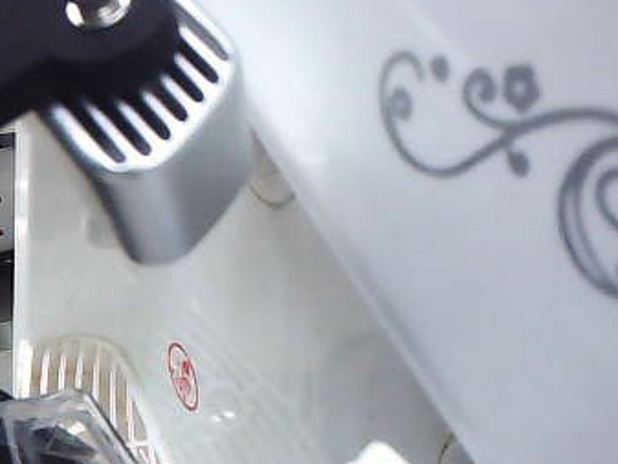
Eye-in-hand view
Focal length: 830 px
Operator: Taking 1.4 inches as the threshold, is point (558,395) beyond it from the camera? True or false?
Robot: true
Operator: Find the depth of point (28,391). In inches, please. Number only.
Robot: 13.2
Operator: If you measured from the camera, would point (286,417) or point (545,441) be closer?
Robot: point (545,441)
